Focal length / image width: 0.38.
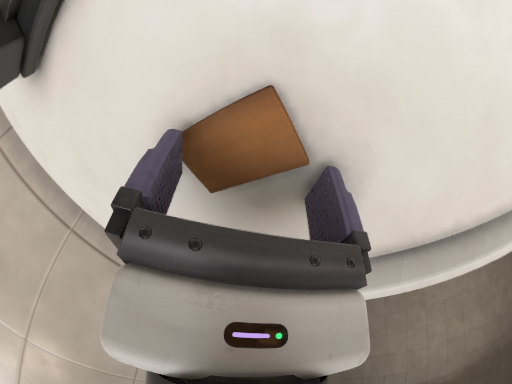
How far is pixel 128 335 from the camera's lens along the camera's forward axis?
3.5 centimetres

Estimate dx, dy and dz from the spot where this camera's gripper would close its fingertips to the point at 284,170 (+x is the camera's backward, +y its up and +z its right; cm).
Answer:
(-0.7, -0.1, 2.3)

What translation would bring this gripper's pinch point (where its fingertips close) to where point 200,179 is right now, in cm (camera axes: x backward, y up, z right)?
(-2.9, -0.6, -4.3)

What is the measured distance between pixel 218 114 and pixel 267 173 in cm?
5.5

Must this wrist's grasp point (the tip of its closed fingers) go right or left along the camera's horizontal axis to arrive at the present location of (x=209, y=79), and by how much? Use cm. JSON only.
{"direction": "left", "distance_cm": 2.5}

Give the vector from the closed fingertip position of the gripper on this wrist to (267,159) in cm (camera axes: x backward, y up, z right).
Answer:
(-0.3, 0.6, 1.1)

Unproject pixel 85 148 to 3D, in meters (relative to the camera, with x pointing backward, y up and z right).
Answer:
(-0.163, 0.050, -0.197)

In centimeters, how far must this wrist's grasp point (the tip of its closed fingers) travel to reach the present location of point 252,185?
3.4

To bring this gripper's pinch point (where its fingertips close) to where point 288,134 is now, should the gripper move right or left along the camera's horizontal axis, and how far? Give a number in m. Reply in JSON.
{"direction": "right", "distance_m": 0.023}

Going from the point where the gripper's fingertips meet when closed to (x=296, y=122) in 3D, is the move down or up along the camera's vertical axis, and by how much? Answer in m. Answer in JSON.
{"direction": "up", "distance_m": 0.027}

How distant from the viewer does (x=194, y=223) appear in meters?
0.065

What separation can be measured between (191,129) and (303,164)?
8.0 centimetres

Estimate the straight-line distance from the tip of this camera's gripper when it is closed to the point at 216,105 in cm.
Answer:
4.7

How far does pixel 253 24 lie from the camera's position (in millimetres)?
76

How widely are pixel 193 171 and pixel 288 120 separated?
86 millimetres

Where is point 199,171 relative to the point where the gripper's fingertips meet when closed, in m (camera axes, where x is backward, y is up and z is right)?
(-0.022, 0.000, -0.042)

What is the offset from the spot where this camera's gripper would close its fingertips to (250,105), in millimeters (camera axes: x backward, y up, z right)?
(24, 34, 0)

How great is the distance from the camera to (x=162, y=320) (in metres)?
0.042

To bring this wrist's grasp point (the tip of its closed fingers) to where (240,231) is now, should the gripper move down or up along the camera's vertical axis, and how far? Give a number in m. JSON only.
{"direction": "down", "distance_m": 0.030}

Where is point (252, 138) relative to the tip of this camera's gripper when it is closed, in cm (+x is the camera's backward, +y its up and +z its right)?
(0.8, 1.8, 0.1)
